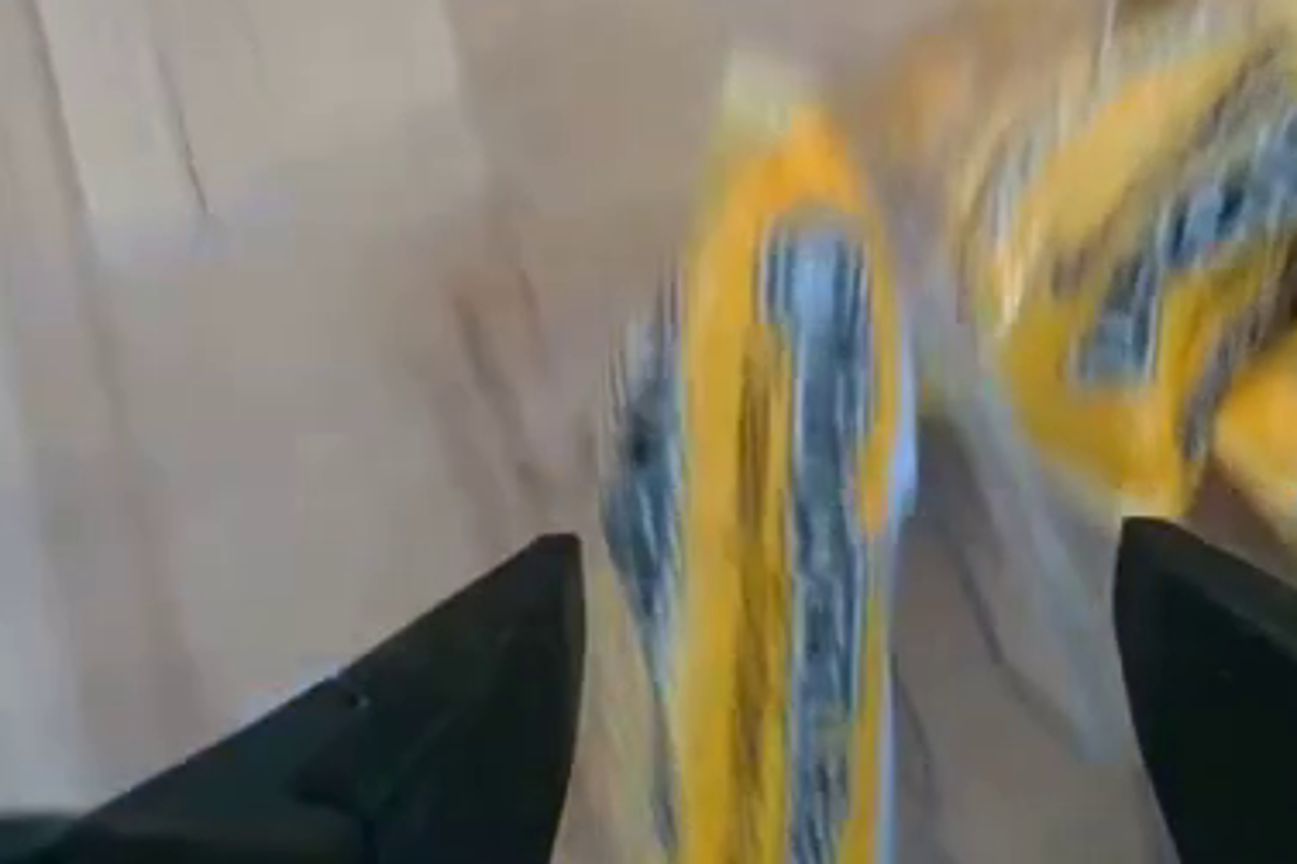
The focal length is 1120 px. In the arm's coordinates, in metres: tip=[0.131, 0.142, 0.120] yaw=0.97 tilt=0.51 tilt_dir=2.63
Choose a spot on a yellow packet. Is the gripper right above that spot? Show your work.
Yellow packet: at (765, 600)
Spot straight below the gripper: (827, 576)
Error right in the picture ≈ -0.009 m
Error up in the picture ≈ -0.003 m
Picture right, in the arm's axes = (cos(yaw), sin(yaw)) = (cos(0.97), sin(0.97)) = (0.565, 0.825)
Picture up, in the arm's axes = (-sin(yaw), cos(yaw)) = (-0.825, 0.565)
Move = error right × picture right + error up × picture up = -0.009 × (0.565, 0.825) + (-0.003) × (-0.825, 0.565) = (-0.003, -0.009) m
New position = tip + move = (0.131, 0.142) + (-0.003, -0.009) = (0.128, 0.133) m
Distance to move = √((-0.003)² + (-0.009)²) = 0.009 m
Lined up (within 0.02 m)? 0.009 < 0.02, so yes
